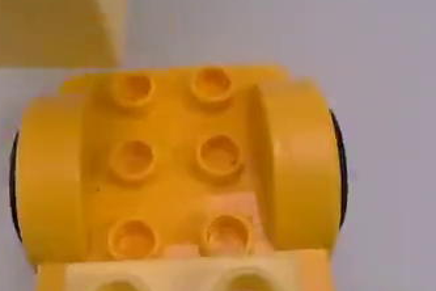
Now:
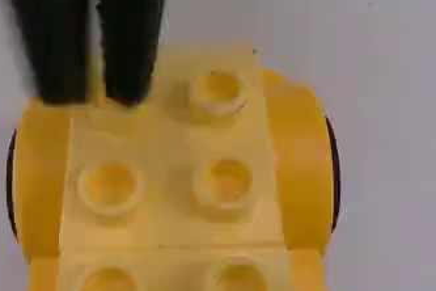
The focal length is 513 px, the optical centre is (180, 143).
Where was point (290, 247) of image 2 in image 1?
moved
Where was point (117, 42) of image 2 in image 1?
moved
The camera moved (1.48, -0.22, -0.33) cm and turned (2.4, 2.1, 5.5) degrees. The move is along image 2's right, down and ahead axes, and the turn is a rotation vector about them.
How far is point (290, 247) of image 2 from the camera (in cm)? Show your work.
In image 1: it moved, so can't triangulate
Estimated depth ≈ 8.6 cm
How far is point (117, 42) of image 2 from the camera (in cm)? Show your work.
In image 1: it moved, so can't triangulate
Estimated depth ≈ 6.0 cm
